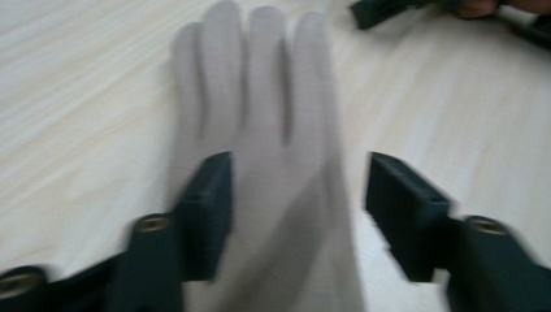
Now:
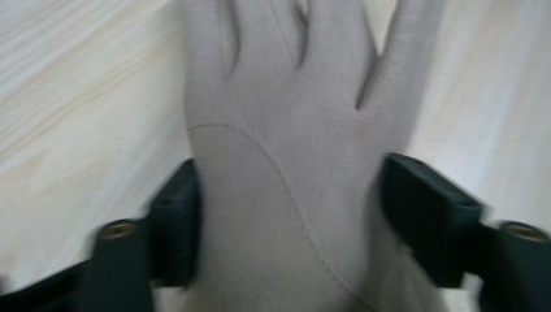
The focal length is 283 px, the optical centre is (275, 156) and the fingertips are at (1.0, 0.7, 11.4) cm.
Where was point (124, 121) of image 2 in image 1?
[139, 149]
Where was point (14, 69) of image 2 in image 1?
[56, 106]
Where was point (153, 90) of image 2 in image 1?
[161, 127]
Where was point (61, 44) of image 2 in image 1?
[92, 88]
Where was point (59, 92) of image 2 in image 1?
[90, 125]
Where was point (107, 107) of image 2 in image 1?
[126, 137]
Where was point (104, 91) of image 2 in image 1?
[124, 125]
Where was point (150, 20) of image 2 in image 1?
[157, 73]
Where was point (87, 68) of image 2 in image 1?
[112, 107]
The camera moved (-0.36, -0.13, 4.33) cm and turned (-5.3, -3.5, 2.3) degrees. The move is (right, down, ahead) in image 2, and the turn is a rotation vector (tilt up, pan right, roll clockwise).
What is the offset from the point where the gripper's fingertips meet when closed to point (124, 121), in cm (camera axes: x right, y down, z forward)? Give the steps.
Match in image 1: (139, 149)
Lens distortion: small
Corrected for the turn = (139, 149) rotated by (5.3, 3.5, -2.3) degrees = (158, 128)
Parallax in x = 158 - 124 = 34 px
Pixels from centre = 158 - 275 = -117 px
Depth = (focal length · move right - pixels from centre · move ahead) / parallax = (283 · (-0.36) - (-117) · 4.33) / 34 = (-101.88 - (-506.61)) / 34 = 404.73 / 34 = 11.9 cm
Right of the camera = (x - centre x) · depth / focal length = (124 - 275) · 11.9 / 283 = -6.3 cm
Down from the camera = (y - centre y) · depth / focal length = (121 - 156) · 11.9 / 283 = -1.5 cm
Offset = (right, down, depth) - fingertips = (-6.3, -1.5, 11.9) - (1.0, 0.7, 11.4) = (-7.3, -2.2, 0.5) cm
If I closed now, would that point be between the fingertips? no
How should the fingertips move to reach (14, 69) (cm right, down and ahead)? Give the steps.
Match in image 1: (56, 106)
Lens distortion: small
Corrected for the turn = (56, 106) rotated by (5.3, 3.5, -2.3) degrees = (76, 90)
Parallax in x = 76 - 14 = 62 px
Pixels from centre = 76 - 275 = -199 px
Depth = (focal length · move right - pixels from centre · move ahead) / parallax = (283 · (-0.36) - (-199) · 4.33) / 62 = (-101.88 - (-861.67)) / 62 = 759.79 / 62 = 12.3 cm
Right of the camera = (x - centre x) · depth / focal length = (14 - 275) · 12.3 / 283 = -11.3 cm
Down from the camera = (y - centre y) · depth / focal length = (69 - 156) · 12.3 / 283 = -3.8 cm
Offset = (right, down, depth) - fingertips = (-11.3, -3.8, 12.3) - (1.0, 0.7, 11.4) = (-12.3, -4.5, 0.9) cm
If I closed now, would that point be between the fingertips? no
